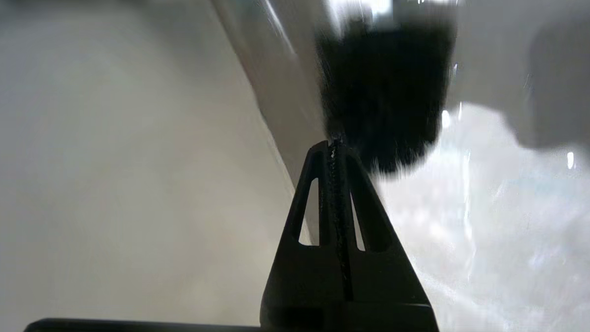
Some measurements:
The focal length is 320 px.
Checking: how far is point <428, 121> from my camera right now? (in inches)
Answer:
9.1 in, roughly.
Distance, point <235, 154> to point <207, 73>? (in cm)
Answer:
roughly 7.3 cm
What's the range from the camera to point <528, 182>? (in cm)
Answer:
About 22.5 cm.
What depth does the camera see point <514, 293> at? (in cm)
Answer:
The depth is 28.2 cm.
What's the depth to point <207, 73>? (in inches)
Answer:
Maybe 10.4 in.
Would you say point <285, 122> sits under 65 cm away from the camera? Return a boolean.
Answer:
true
